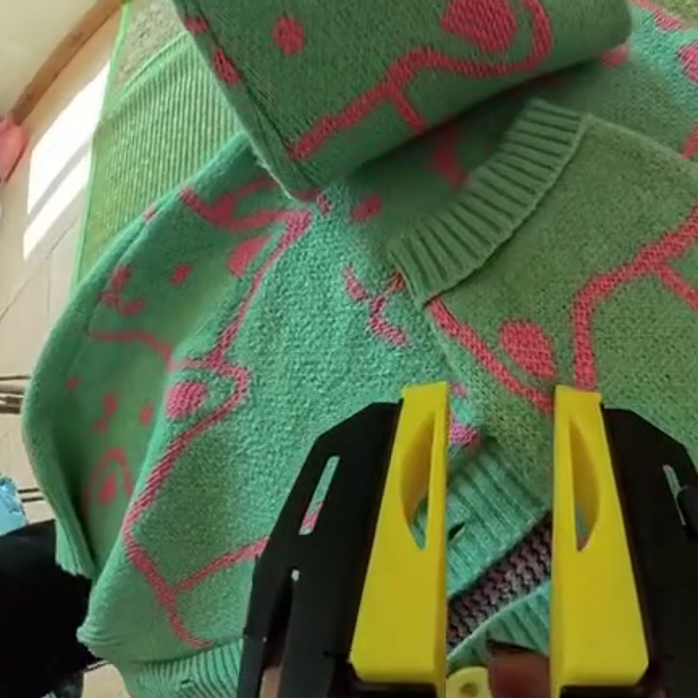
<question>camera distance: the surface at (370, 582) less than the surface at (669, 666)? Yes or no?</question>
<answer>No</answer>
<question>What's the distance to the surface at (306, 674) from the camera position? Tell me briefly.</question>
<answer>Close to 59mm.</answer>
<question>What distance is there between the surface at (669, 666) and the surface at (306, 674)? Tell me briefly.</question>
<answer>~55mm</answer>
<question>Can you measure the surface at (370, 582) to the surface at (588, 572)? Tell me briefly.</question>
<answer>37mm</answer>
